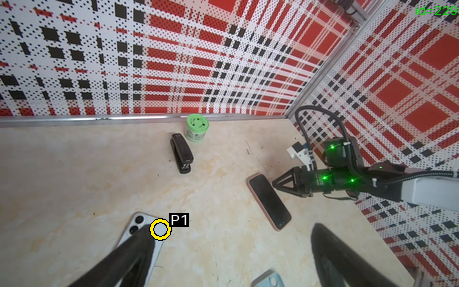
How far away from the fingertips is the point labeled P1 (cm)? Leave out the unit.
28.8

